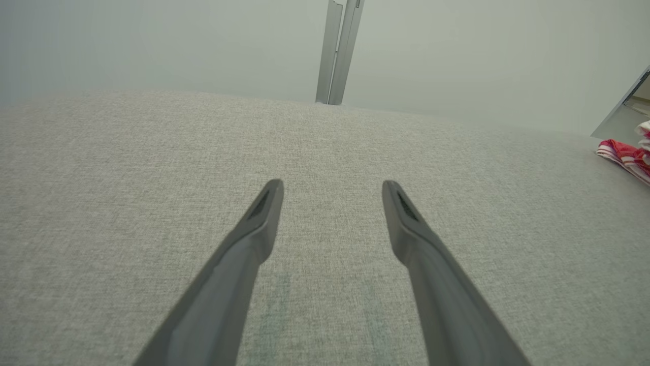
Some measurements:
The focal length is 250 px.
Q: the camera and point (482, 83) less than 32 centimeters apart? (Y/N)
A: N.
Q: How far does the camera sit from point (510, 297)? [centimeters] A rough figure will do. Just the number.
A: 15
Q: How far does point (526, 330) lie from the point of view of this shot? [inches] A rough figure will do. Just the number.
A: 5
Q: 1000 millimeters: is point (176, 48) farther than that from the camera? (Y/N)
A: N.
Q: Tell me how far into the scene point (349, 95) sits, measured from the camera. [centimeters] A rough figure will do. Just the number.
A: 66
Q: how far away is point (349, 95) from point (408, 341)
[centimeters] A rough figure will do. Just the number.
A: 61
